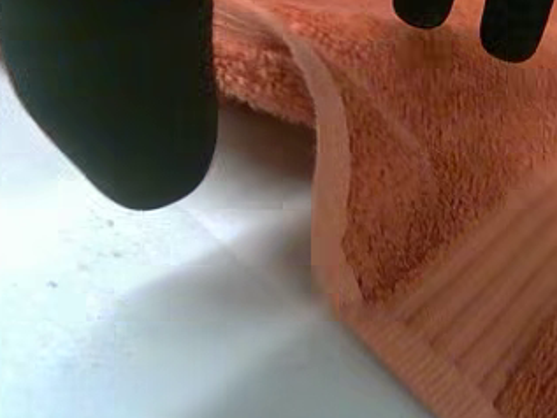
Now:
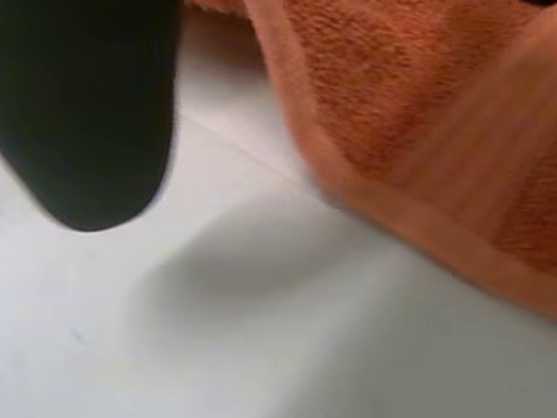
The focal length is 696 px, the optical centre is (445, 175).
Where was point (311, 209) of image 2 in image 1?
[315, 341]
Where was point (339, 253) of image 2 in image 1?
[339, 397]
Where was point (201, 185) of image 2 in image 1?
[202, 295]
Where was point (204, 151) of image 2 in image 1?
[211, 258]
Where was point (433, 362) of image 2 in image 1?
out of view
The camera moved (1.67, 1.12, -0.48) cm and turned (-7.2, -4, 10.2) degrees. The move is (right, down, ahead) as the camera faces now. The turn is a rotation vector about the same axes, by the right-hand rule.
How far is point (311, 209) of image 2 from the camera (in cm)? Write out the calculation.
Same point in image 1: (315, 341)
Lens distortion: small
With the camera's turn undone = (315, 341) rotated by (7.2, 4, -10.2) degrees = (390, 265)
Shift in x = 390 - 311 = 79 px
Pixels from centre = 390 - 445 = -55 px
Depth = (focal length × move right - pixels from centre × move ahead) / shift = (696 × 1.67 - (-55) × (-0.48)) / 79 = (1162.32 - 26.4) / 79 = 1135.92 / 79 = 14.4 cm
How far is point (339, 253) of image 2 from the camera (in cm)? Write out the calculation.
Same point in image 1: (339, 397)
Lens distortion: small
With the camera's turn undone = (339, 397) rotated by (7.2, 4, -10.2) degrees = (422, 313)
Shift in x = 422 - 339 = 83 px
Pixels from centre = 422 - 445 = -23 px
Depth = (focal length × move right - pixels from centre × move ahead) / shift = (696 × 1.67 - (-23) × (-0.48)) / 83 = (1162.32 - 11.04) / 83 = 1151.28 / 83 = 13.9 cm
